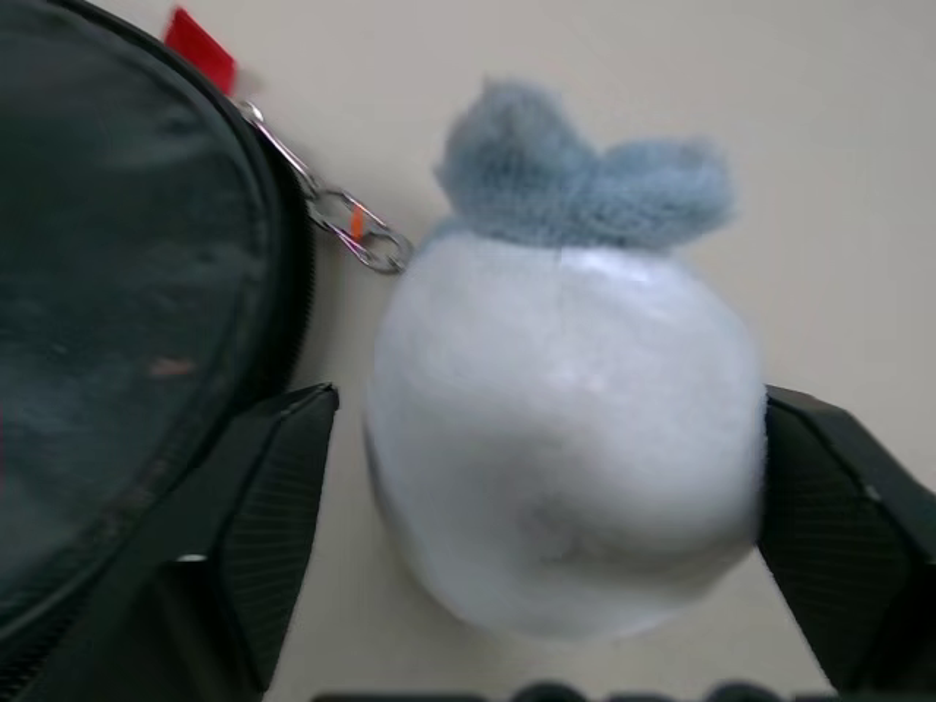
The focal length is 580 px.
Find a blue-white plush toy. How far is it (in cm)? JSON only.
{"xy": [566, 388], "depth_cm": 7.3}
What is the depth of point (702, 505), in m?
0.075
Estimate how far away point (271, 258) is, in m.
0.145
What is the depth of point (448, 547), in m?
0.085
